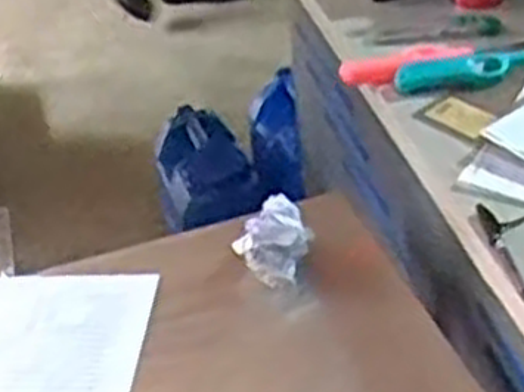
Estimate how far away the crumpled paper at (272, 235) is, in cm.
118.4
